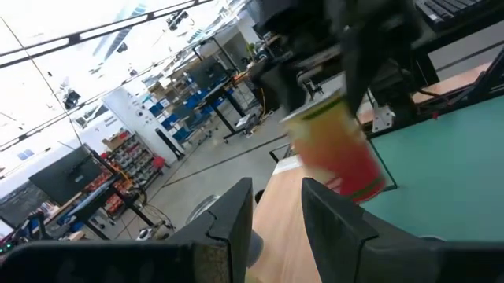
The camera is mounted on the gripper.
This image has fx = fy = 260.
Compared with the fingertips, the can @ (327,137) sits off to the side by 5.6 cm to the right.
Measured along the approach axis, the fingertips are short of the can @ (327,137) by 12.2 cm.
